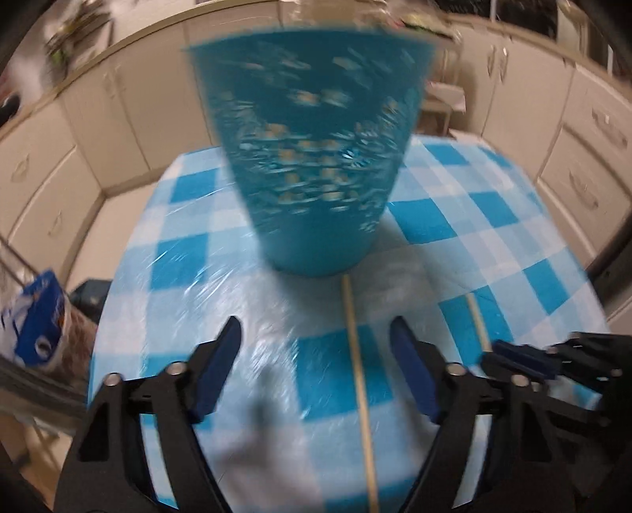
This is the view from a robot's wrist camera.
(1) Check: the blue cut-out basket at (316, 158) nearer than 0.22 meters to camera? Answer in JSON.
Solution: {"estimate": true}
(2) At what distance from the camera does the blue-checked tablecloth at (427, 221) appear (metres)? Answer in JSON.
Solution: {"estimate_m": 0.213}
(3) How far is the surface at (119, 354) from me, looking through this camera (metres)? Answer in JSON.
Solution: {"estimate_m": 0.134}
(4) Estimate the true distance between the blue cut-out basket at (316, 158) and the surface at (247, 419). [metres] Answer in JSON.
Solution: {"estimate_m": 0.146}
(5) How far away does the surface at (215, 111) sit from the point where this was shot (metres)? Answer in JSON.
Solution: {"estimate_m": 0.088}
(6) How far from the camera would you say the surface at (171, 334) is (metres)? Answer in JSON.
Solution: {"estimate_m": 0.150}
